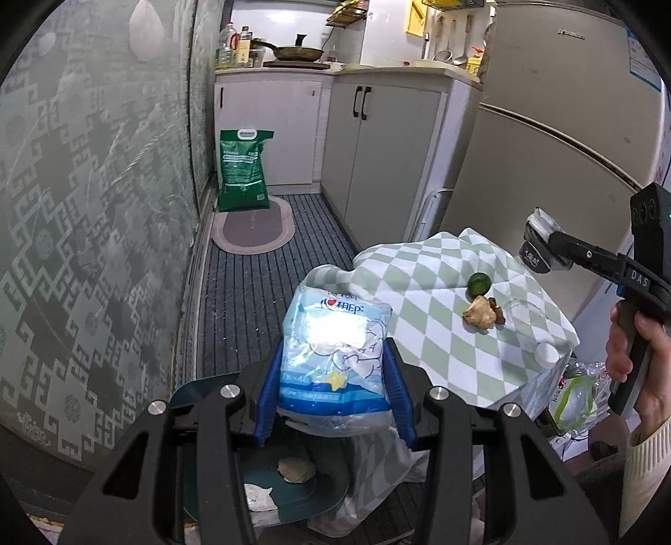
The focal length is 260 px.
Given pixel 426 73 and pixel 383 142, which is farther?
pixel 383 142

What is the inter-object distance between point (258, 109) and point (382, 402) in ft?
4.398

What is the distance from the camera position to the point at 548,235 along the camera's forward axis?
153 millimetres

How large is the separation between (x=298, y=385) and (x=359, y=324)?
0.041 m

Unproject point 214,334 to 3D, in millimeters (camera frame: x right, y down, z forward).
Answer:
(-350, 166, 689)

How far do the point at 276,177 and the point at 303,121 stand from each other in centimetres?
34.7

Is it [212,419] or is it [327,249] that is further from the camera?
[327,249]

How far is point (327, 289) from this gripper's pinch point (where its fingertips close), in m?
0.176

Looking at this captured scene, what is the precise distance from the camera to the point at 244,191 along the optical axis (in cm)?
116.2

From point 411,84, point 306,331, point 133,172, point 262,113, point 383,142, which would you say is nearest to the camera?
point 306,331

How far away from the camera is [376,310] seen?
0.128m

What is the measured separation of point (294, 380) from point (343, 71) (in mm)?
1250

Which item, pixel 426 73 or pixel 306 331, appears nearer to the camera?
pixel 306 331

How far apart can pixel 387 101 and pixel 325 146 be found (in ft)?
2.255

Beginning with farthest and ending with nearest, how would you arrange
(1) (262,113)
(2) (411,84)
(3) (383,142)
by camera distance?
(1) (262,113) > (3) (383,142) > (2) (411,84)

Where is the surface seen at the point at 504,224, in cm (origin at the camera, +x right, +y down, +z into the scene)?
(34.5, -10.8, 42.7)

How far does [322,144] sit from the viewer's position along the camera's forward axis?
1.259 metres

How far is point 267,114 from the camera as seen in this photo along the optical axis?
1063mm

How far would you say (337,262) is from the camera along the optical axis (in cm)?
100.2

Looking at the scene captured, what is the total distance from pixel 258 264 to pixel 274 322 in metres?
0.279

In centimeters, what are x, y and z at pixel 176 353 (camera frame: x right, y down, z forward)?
(-35.1, 16.9, 48.2)

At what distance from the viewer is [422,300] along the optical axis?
10.28 inches

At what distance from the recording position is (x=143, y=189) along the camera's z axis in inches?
14.60

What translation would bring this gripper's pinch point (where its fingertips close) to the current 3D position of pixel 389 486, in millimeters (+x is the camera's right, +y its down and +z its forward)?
(49, 146, 35)

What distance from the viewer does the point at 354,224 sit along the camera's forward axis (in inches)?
40.39

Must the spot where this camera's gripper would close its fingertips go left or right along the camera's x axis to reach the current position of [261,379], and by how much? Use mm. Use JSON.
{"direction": "left", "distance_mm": 26}

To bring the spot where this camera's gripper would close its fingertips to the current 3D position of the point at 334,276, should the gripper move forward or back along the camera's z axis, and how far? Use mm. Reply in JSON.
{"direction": "forward", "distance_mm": 168}
